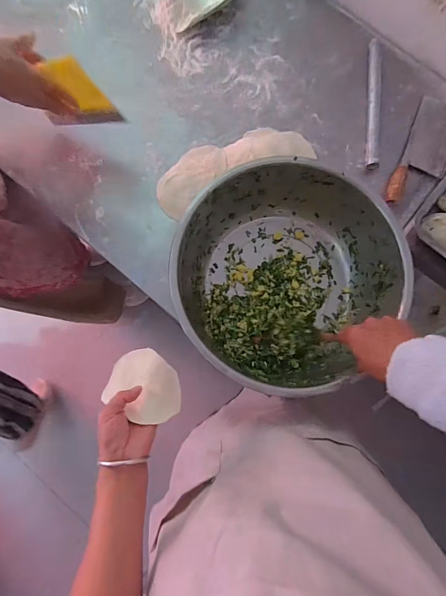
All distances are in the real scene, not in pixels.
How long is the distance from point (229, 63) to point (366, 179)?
395mm

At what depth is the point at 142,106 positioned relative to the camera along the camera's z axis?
0.713 metres

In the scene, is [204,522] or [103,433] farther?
[103,433]

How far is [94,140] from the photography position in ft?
2.309

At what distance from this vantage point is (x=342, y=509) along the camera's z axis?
0.968 feet

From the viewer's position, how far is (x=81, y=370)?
147.4 cm

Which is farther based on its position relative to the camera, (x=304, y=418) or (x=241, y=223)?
(x=241, y=223)

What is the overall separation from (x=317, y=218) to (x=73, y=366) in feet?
4.065

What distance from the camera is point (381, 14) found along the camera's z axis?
2.402 ft

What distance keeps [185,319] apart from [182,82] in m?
0.541

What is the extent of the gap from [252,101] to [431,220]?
1.453 feet

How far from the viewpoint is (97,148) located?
2.300 ft

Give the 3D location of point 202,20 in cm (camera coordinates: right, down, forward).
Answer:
(-4.7, -61.7, 73.9)

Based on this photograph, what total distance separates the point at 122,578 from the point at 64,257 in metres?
0.697

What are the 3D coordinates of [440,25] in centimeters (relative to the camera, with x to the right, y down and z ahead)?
(44.1, -55.1, 67.4)

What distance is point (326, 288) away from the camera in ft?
2.193

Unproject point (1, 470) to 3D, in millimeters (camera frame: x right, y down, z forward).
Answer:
(-868, 672, 1299)

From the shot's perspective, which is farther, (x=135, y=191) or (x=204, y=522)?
(x=135, y=191)

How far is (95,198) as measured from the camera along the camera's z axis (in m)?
0.683

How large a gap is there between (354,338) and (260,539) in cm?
26.8

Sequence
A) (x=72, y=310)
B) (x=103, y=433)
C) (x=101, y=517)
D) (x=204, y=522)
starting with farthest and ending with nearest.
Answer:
(x=72, y=310), (x=103, y=433), (x=101, y=517), (x=204, y=522)

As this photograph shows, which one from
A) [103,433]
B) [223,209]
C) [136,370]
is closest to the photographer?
[103,433]

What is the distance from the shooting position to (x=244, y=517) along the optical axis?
1.021 ft
